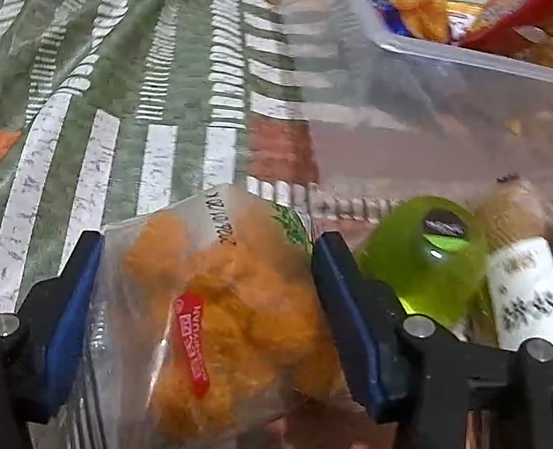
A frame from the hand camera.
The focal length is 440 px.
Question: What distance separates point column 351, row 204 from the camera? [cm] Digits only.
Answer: 17.2

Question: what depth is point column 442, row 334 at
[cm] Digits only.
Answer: 8.2

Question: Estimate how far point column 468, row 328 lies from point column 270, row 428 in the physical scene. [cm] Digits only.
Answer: 8.0

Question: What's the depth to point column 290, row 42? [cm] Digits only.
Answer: 21.8

